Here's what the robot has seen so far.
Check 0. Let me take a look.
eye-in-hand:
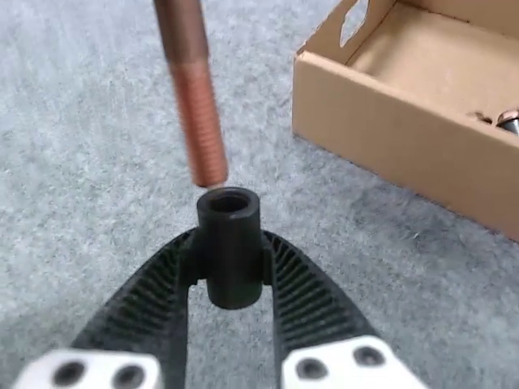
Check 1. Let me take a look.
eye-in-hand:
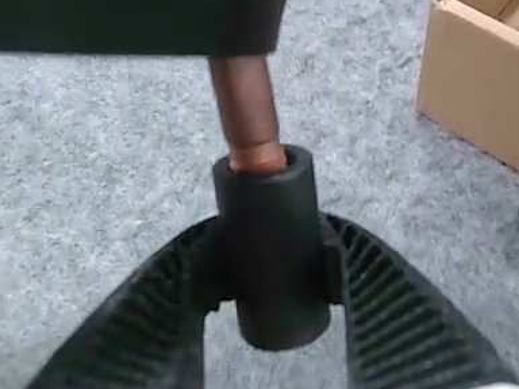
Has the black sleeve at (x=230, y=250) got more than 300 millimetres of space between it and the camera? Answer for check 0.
no
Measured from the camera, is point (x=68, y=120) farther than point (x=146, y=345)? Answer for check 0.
yes
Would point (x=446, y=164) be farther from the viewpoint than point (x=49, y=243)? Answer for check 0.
no
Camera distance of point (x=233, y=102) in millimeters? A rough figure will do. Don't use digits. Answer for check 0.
two hundred fifty-seven millimetres
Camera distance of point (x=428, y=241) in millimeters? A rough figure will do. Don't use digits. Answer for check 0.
one hundred ninety-eight millimetres
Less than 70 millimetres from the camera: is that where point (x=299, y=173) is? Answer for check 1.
no
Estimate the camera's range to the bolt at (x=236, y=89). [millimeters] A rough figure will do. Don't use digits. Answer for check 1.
one hundred nine millimetres
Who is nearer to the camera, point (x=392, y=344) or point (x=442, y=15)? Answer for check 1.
point (x=392, y=344)
